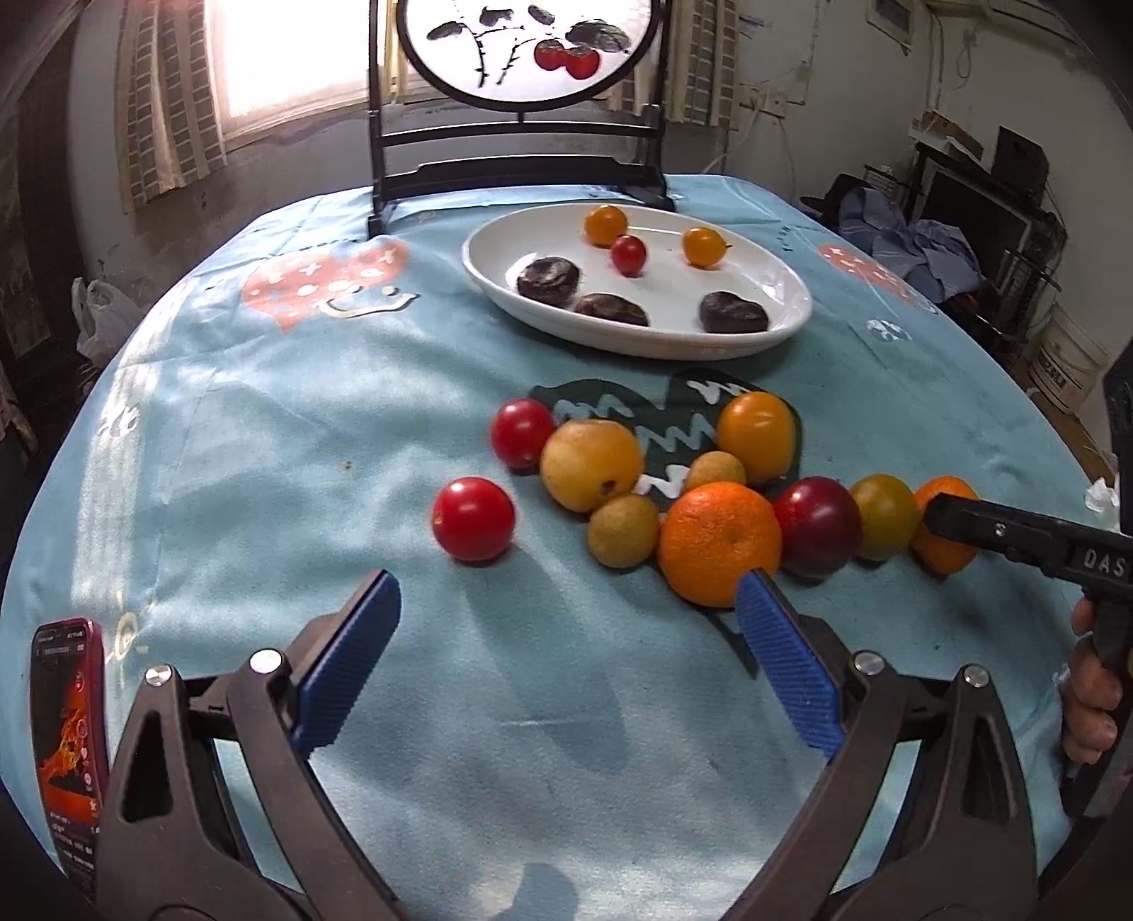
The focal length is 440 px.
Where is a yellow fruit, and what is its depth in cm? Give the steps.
Location: (592, 465)
Edge pixels: (544, 486), (636, 437)
Size in the image = √((636 - 544)² + (486 - 437)²) = 104 px
Actual size ≈ 4.0 cm
Distance from the camera = focal length × actual size / size in the image = 440 × 4.0 / 104 = 16.9 cm
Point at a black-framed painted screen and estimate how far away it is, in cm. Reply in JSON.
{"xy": [525, 86], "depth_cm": 37.3}
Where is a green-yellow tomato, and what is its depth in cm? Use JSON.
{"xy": [884, 518], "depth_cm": 14.4}
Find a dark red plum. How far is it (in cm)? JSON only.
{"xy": [816, 526], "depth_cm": 13.7}
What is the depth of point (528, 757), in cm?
10.9
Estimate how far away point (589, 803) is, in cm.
9.9
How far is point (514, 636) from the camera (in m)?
0.138
